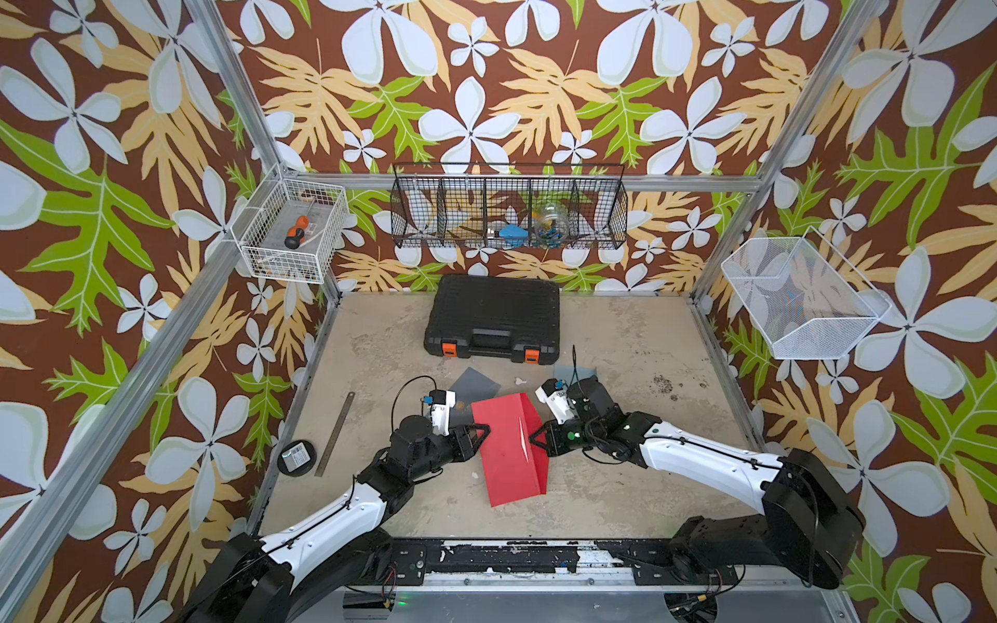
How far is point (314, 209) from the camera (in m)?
0.928
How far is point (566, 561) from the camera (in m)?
0.765
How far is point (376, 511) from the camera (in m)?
0.581
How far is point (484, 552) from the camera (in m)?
0.775
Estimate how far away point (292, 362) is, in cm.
103.3
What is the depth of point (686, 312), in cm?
121.5
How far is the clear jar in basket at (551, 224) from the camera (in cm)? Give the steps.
Physical span ≈ 11.8 cm
Endpoints: (551, 201), (551, 248)
Span in pixels = 248 − 201 = 47 px
Focal length ≈ 380 px
Distance = focal length × physical span / span in pixels = 380 × 11.8 / 47 = 95.4 cm
